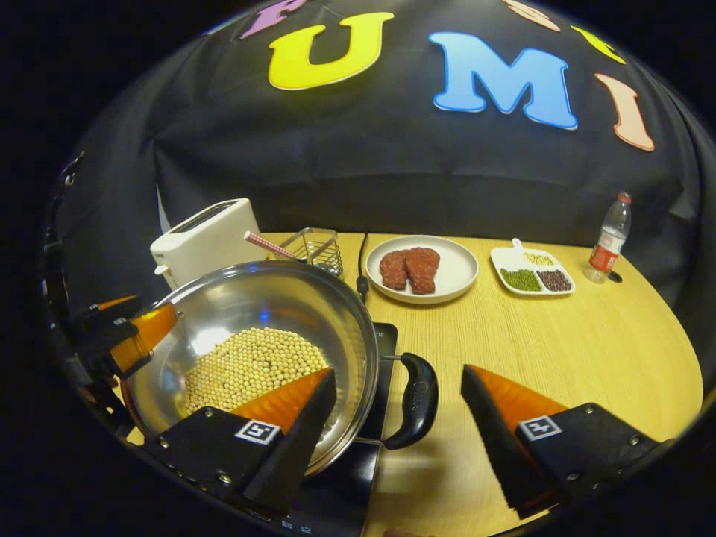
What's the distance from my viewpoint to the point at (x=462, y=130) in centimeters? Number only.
39.2

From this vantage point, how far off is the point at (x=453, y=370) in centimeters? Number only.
25.2

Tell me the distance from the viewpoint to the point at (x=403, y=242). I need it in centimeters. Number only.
49.1

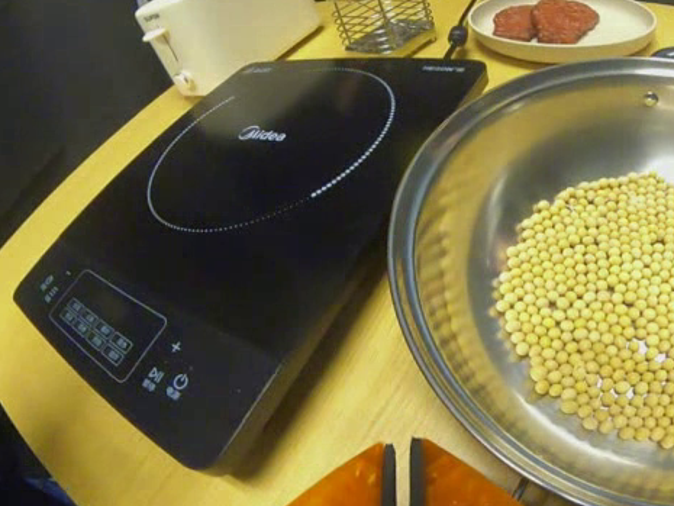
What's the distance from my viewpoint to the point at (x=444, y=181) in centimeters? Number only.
22.2

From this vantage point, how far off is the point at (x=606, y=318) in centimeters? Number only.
19.3

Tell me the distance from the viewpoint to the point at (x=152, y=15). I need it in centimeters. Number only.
43.6

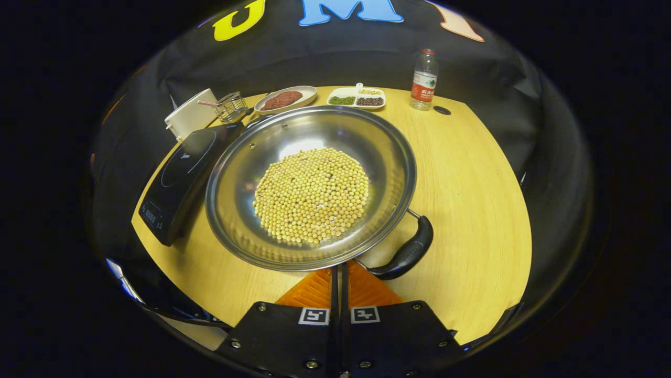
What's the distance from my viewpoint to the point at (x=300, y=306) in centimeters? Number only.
6.7

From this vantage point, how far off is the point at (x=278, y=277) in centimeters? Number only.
17.6

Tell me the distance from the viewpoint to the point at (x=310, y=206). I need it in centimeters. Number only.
21.2

